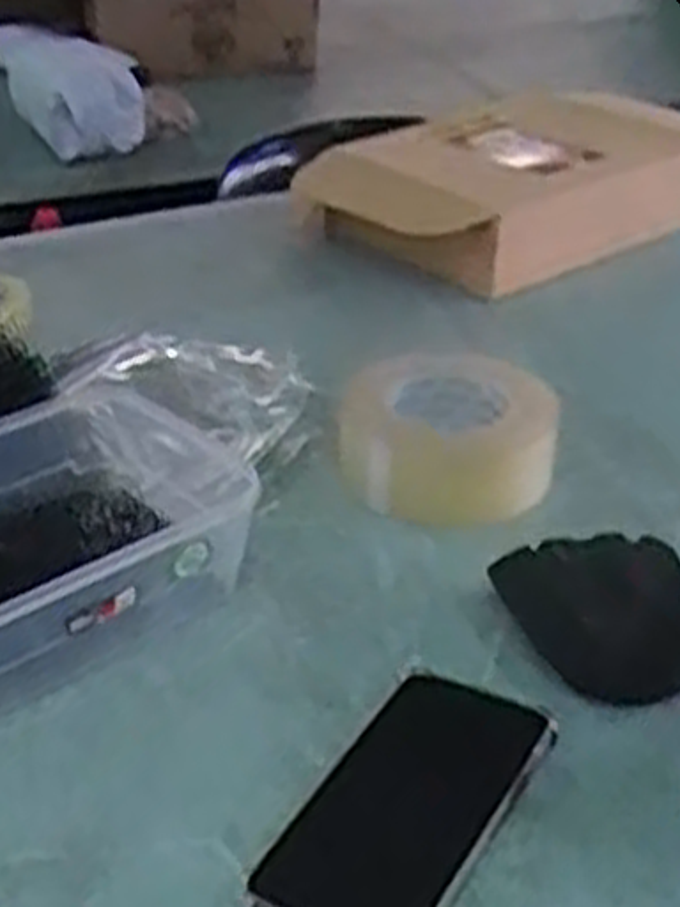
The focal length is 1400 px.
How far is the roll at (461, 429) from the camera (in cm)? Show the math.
Edges: (337, 438), (558, 438)
Real size ≈ 14.0 cm
Size in pixels = 558 - 337 = 221 px
Distance = focal length * real size / size in pixels = 1400 * 14.0 / 221 = 88.7 cm
